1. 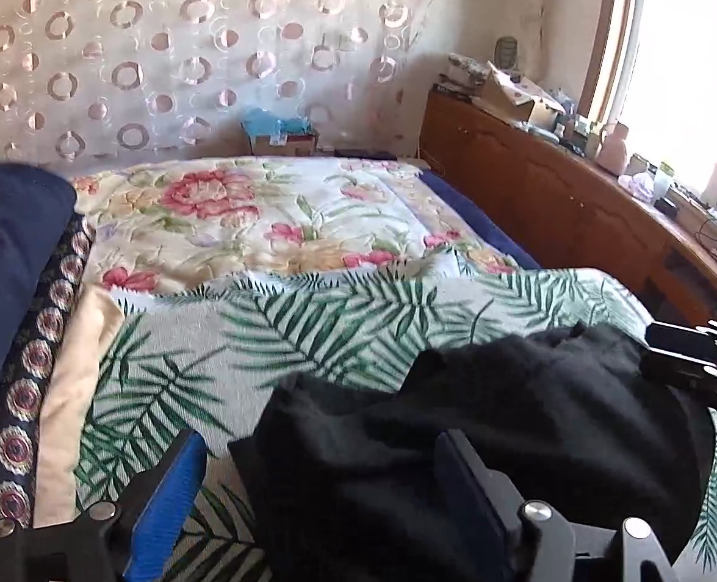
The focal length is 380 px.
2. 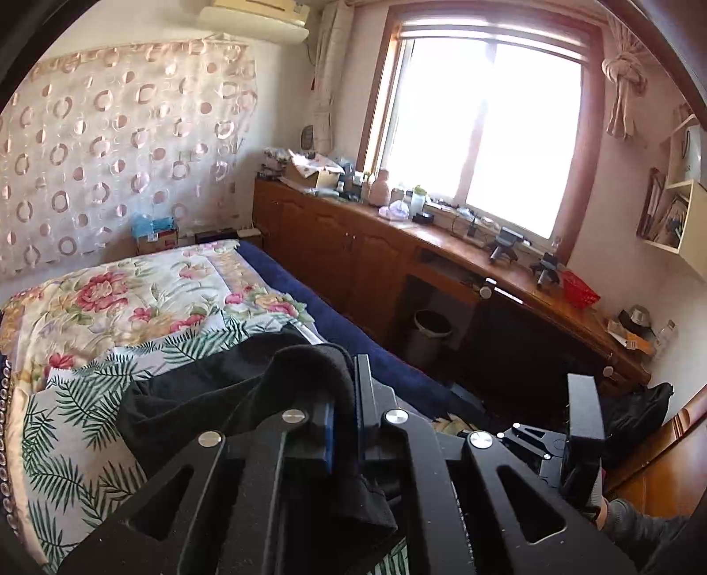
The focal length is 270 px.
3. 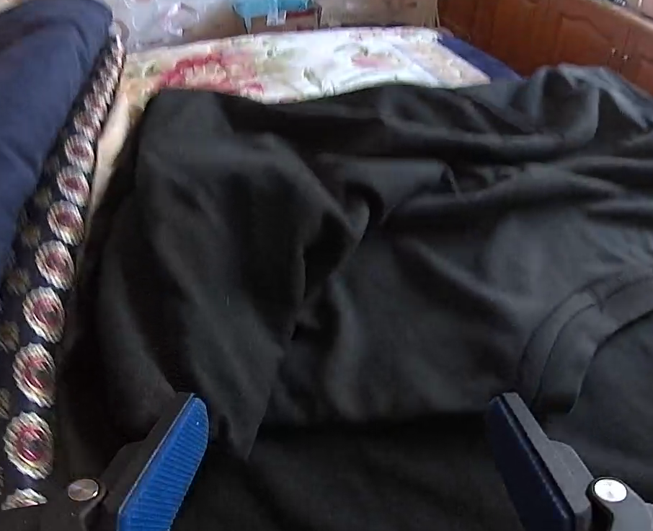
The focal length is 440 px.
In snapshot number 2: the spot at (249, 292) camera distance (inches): 39.3
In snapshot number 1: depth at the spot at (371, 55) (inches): 64.4
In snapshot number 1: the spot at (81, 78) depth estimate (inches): 45.2
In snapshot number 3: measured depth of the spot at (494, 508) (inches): 4.5
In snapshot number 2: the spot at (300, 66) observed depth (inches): 63.2
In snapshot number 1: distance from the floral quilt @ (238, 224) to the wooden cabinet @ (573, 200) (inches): 47.7
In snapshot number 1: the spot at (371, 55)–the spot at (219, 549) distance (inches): 78.7
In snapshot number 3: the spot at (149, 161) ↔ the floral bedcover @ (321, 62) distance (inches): 38.0
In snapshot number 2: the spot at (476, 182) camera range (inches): 55.8
